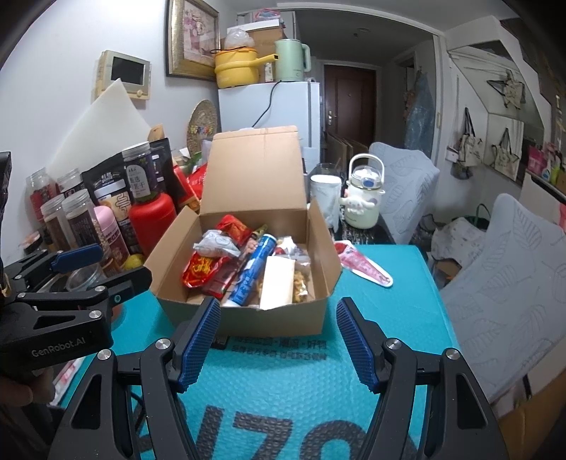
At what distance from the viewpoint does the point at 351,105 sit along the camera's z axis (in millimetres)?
3041

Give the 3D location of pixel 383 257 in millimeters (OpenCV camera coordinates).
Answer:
(222, 34, 424)

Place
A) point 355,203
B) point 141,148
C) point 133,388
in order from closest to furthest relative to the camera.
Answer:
point 133,388 → point 141,148 → point 355,203

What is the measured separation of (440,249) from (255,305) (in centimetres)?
149.2

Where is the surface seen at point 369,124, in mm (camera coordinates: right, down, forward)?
(1576, -2023, 3150)

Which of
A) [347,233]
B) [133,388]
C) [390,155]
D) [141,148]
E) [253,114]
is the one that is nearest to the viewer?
[133,388]

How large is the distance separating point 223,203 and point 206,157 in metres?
0.286

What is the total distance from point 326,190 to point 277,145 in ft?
0.530

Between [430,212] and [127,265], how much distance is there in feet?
7.170

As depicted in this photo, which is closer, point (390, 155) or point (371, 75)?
point (390, 155)

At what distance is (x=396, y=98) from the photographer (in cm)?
229.9

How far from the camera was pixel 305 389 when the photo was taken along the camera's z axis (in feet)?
0.752

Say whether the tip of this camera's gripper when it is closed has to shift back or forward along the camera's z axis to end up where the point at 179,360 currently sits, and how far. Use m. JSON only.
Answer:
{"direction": "back", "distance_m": 0.060}

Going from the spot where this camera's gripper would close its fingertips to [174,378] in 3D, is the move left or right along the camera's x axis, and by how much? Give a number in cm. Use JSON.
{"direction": "left", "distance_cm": 3.9}

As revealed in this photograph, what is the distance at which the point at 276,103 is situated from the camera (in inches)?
35.20

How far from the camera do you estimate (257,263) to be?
1.156ft

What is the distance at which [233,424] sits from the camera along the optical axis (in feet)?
0.617

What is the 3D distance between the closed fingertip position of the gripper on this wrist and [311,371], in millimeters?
188

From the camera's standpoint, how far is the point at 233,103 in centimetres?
91.0

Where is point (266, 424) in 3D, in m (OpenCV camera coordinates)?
(-0.014, 0.216, 0.190)

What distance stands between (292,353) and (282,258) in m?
0.140

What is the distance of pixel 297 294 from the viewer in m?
0.339

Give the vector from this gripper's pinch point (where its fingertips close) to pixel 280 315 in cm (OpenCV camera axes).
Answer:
(0.2, 5.6, 13.1)

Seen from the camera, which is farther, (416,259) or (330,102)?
(330,102)

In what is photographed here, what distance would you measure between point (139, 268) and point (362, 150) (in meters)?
1.328

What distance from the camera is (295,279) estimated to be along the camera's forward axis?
364 millimetres
